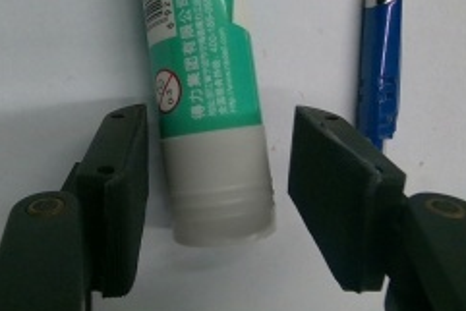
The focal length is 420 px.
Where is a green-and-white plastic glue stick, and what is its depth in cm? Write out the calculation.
Pixel: (207, 51)
Edges: (153, 78), (252, 64)
Apparent size = √((252 − 153)² + (78 − 64)²) = 100 px
True size ≈ 2.3 cm
Depth = focal length × true size / apparent size = 420 × 2.3 / 100 = 9.7 cm
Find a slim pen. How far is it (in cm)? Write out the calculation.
Pixel: (383, 29)
Edges: (363, 25), (401, 27)
Apparent size = √((401 − 363)² + (27 − 25)²) = 38 px
True size ≈ 1.2 cm
Depth = focal length × true size / apparent size = 420 × 1.2 / 38 = 13.3 cm
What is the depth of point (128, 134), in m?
0.08
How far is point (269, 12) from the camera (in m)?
0.13
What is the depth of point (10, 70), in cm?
9.9
